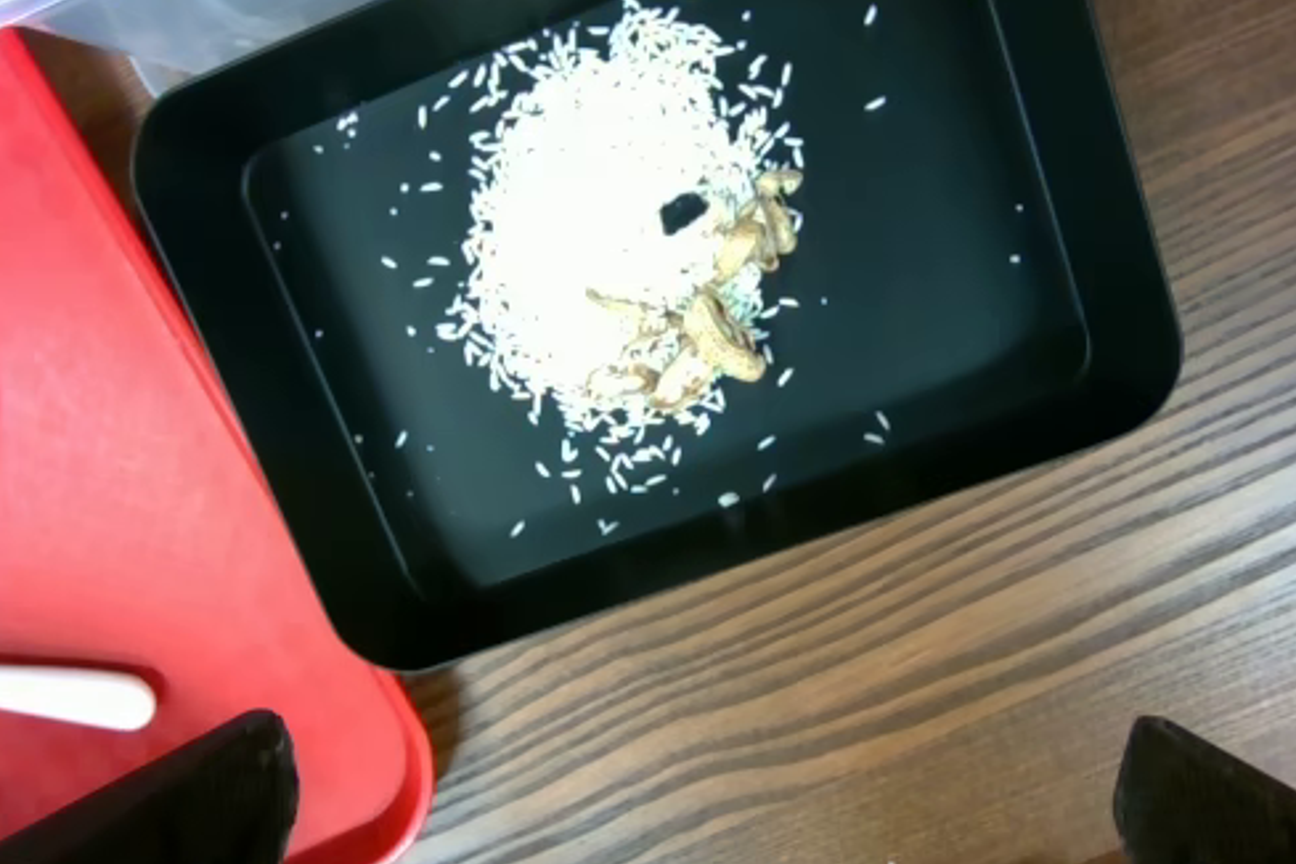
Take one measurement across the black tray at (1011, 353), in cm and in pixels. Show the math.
Physical size ≈ 26.9 cm
Opposite edges: (227, 389), (1112, 92)
Apparent size = sqrt((1112 - 227)^2 + (389 - 92)^2) = 934 px
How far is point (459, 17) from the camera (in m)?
0.254
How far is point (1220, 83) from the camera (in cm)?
26.6
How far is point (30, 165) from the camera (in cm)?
28.4
